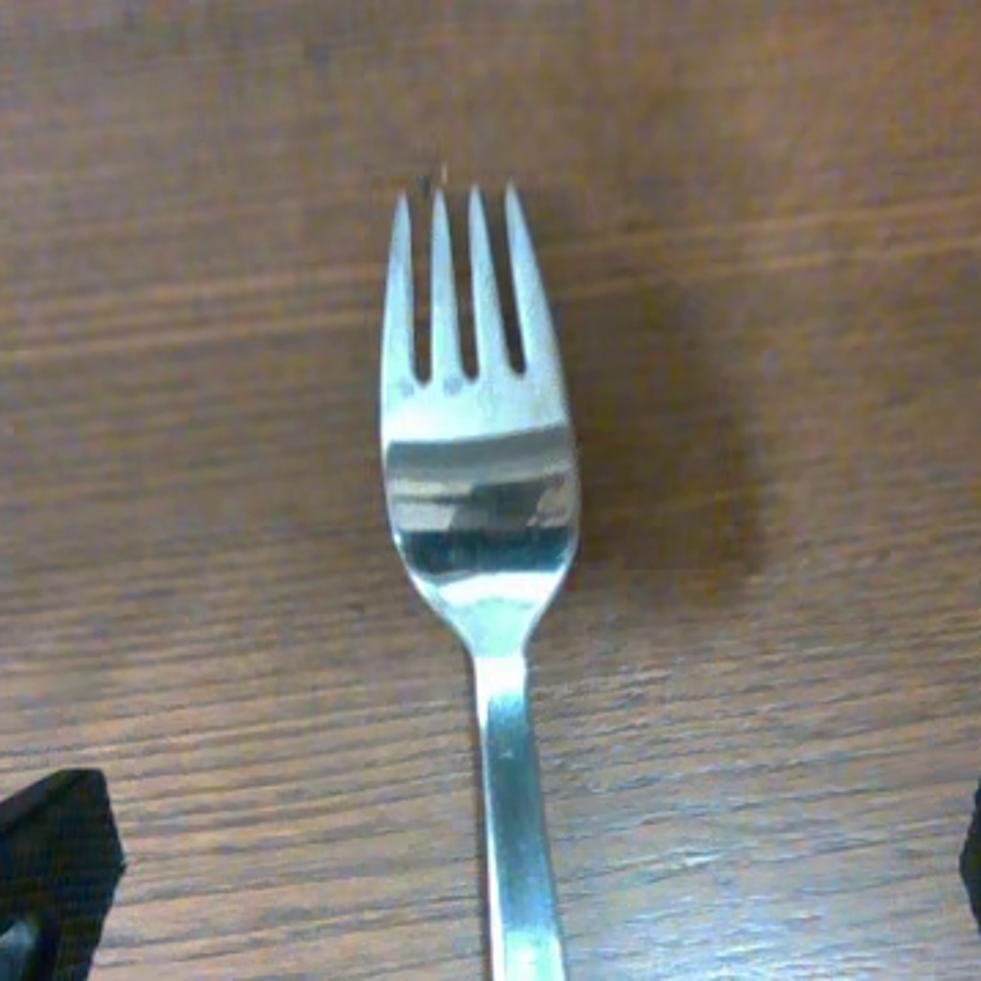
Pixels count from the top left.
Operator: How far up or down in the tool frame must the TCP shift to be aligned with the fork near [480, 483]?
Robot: up by 0.022m
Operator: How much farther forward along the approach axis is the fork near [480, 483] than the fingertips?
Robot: 0.039m
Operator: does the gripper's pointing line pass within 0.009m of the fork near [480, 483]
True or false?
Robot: false
